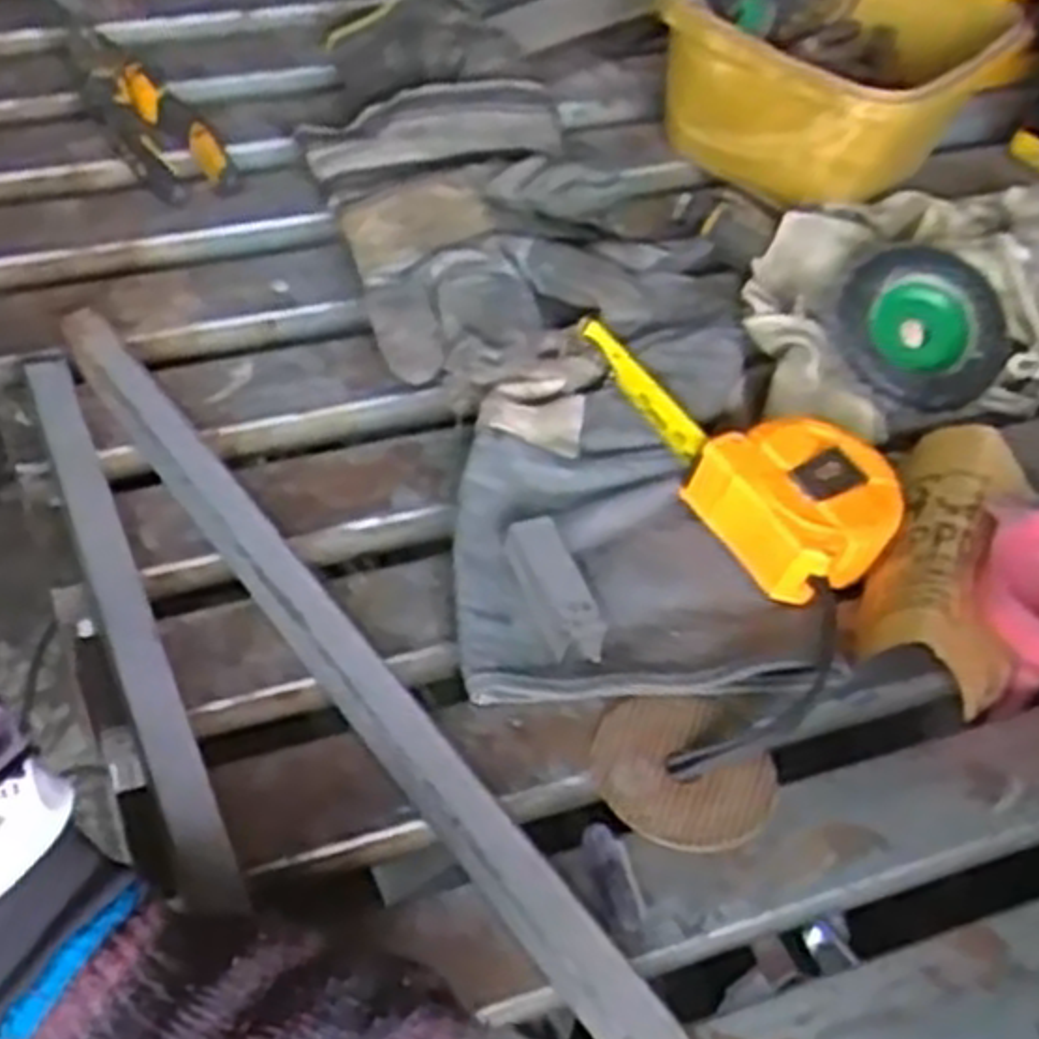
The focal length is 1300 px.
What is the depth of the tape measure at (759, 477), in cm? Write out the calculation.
Edge pixels: (600, 322), (840, 593)
Actual size ≈ 16.7 cm
Apparent size = √((840 - 600)² + (593 - 322)²) = 362 px
Distance from the camera = focal length × actual size / apparent size = 1300 × 16.7 / 362 = 60.0 cm
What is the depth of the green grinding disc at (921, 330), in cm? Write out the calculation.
Edge pixels: (830, 332), (1008, 332)
Actual size ≈ 9.1 cm
Apparent size = 1008 - 830 = 178 px
Distance from the camera = focal length × actual size / apparent size = 1300 × 9.1 / 178 = 66.5 cm
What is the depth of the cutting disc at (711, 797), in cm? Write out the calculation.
Edge pixels: (590, 773), (777, 773)
Actual size ≈ 7.5 cm
Apparent size = 777 - 590 = 187 px
Distance from the camera = focal length × actual size / apparent size = 1300 × 7.5 / 187 = 52.1 cm
